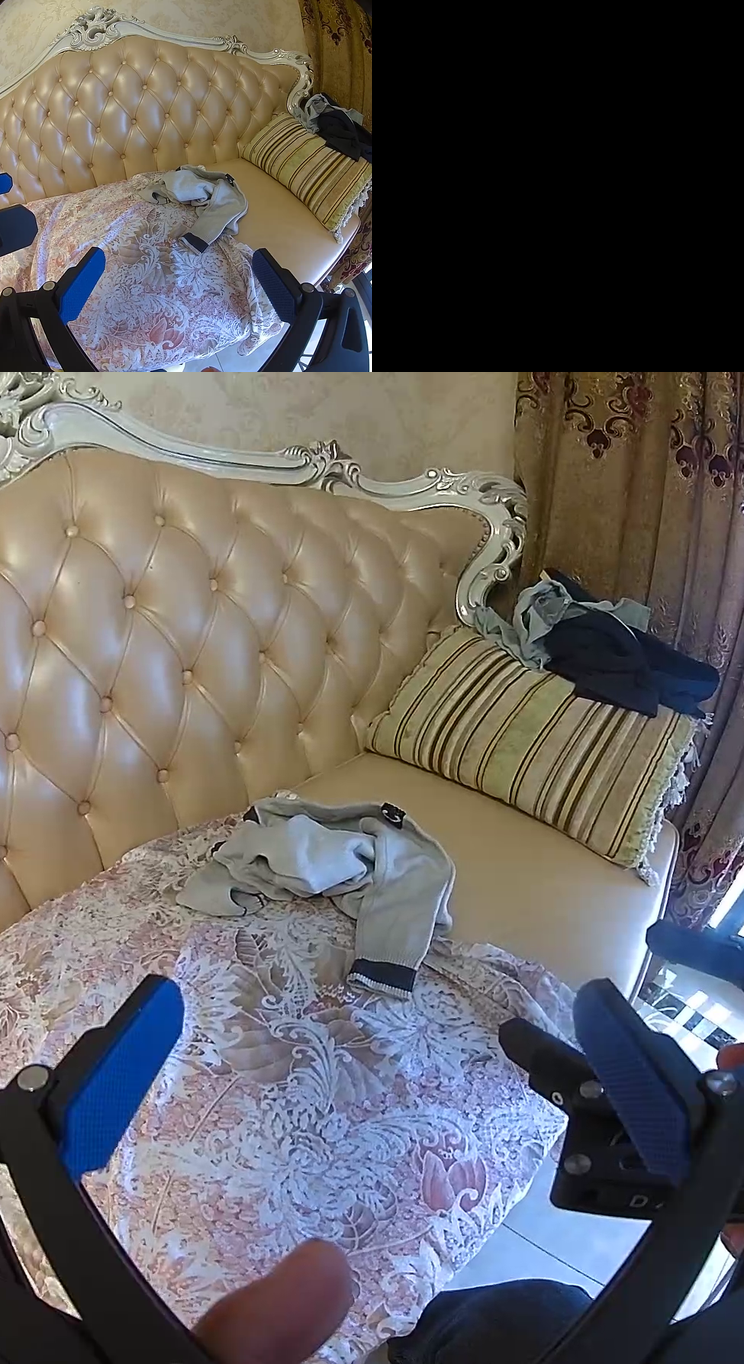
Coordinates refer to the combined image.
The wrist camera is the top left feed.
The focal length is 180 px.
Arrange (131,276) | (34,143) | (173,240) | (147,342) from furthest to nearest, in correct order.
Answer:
(34,143), (173,240), (131,276), (147,342)

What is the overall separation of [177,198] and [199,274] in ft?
0.638

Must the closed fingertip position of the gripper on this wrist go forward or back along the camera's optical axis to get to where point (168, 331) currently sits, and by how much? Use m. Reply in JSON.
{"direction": "forward", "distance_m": 0.109}

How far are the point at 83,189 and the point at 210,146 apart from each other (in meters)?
0.617

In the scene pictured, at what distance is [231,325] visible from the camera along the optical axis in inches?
9.78

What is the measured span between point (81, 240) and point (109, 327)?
255 millimetres

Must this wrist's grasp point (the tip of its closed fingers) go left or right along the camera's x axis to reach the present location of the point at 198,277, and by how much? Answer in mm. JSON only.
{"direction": "right", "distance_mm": 32}

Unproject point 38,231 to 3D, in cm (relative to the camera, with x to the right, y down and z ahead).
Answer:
(-48.3, 14.1, 41.0)

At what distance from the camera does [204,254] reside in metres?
0.384

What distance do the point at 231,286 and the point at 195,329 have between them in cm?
12.2

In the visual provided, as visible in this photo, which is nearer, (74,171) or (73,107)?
(73,107)

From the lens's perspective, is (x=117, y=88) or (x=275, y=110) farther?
(x=275, y=110)

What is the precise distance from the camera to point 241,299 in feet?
0.961

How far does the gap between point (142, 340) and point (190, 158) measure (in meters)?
0.722

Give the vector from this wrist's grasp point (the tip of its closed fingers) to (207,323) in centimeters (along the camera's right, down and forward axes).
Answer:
(4.7, 21.0, 12.5)

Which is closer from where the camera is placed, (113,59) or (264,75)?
(113,59)

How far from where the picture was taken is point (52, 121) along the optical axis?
19.92 inches

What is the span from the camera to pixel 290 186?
53.6cm

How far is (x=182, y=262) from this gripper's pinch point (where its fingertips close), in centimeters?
26.4

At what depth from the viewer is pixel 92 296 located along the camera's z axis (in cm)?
26.9

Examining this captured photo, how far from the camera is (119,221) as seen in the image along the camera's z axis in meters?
0.465

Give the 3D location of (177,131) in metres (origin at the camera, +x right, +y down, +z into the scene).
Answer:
(-0.035, -0.231, 0.725)

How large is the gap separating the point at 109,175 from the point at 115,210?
263 millimetres

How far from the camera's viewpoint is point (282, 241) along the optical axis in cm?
40.1

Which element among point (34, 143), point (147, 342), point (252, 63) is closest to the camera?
point (147, 342)

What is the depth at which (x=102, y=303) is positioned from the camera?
0.862 feet

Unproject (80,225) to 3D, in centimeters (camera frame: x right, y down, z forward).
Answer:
(-31.9, 11.7, 45.0)
